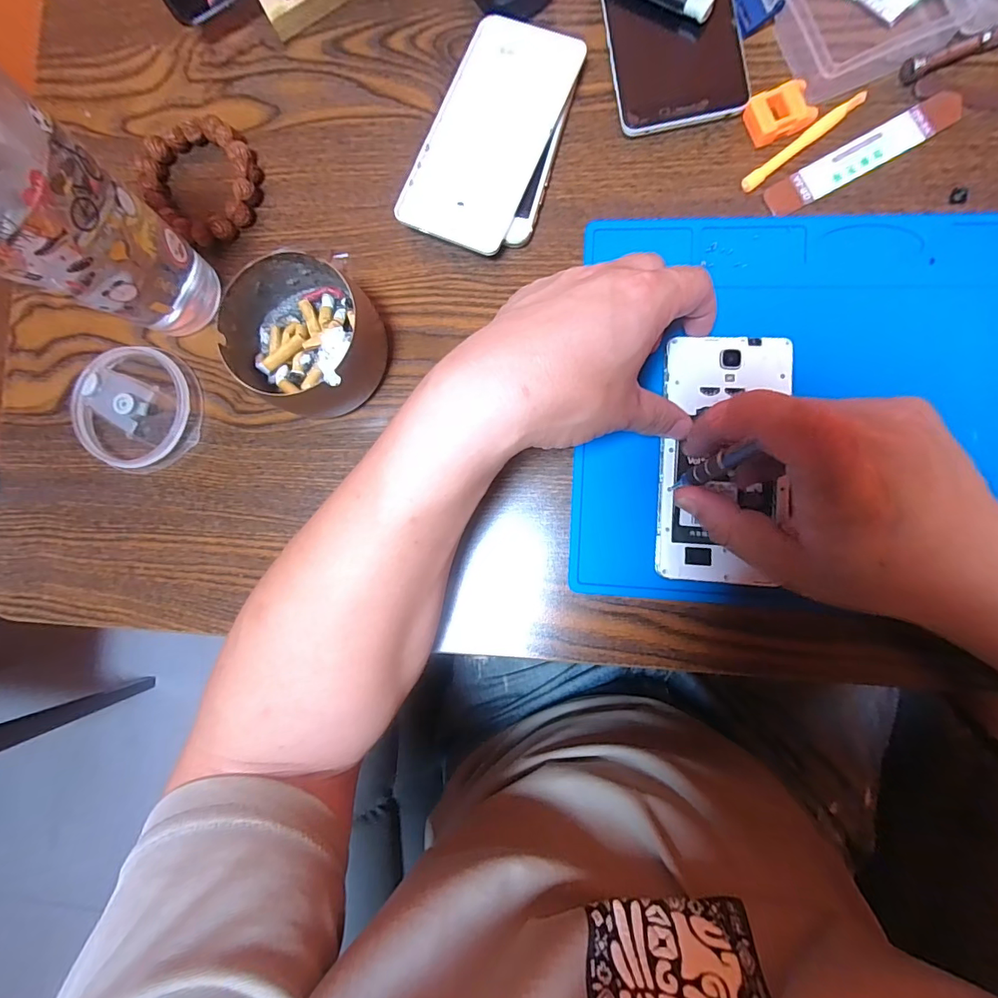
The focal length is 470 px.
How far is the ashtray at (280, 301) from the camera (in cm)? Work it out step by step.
Opposite edges: (219, 334), (388, 335)
Actual size ≈ 10.3 cm
Apparent size = √((388 − 219)² + (335 − 334)²) = 169 px
Distance from the camera = focal length × actual size ÷ apparent size = 470 × 10.3 ÷ 169 = 28.6 cm
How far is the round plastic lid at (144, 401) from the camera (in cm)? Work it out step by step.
Opposite edges: (69, 408), (203, 408)
Actual size ≈ 9.0 cm
Apparent size = 203 − 69 = 134 px
Distance from the camera = focal length × actual size ÷ apparent size = 470 × 9.0 ÷ 134 = 31.6 cm
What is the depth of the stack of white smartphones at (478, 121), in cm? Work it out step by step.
Opposite edges: (535, 25), (452, 244)
Actual size ≈ 14.9 cm
Apparent size = √((535 − 452)² + (244 − 25)²) = 234 px
Distance from the camera = focal length × actual size ÷ apparent size = 470 × 14.9 ÷ 234 = 29.9 cm
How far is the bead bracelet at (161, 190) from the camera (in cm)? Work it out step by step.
Opposite edges: (204, 116), (203, 249)
Actual size ≈ 9.0 cm
Apparent size = √((204 − 203)² + (249 − 116)²) = 133 px
Distance from the camera = focal length × actual size ÷ apparent size = 470 × 9.0 ÷ 133 = 31.8 cm
